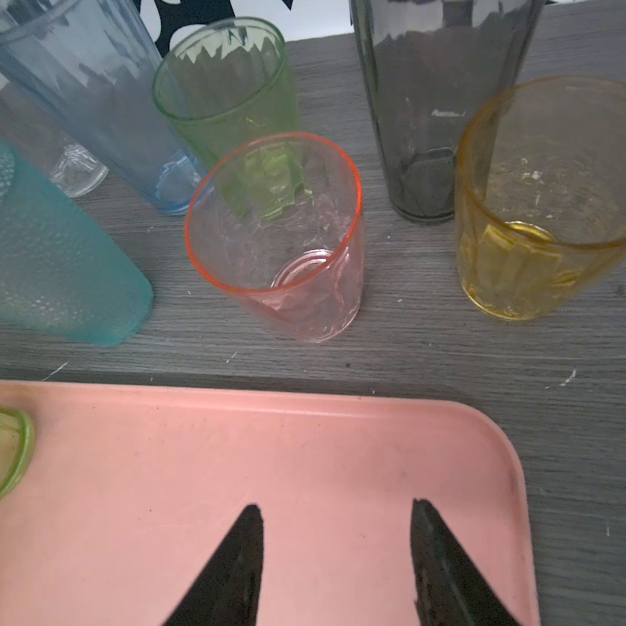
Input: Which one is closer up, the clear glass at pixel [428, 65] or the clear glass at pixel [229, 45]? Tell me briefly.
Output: Looks like the clear glass at pixel [428, 65].
